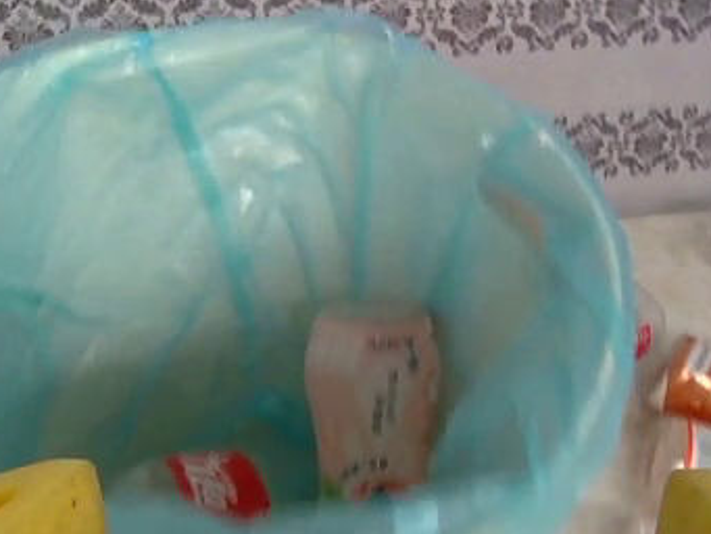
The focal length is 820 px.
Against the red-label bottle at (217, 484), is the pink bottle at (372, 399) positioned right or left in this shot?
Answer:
Right.
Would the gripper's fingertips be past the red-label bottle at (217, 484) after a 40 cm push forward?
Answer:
Yes.
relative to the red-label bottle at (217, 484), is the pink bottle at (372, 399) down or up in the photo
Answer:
Up.
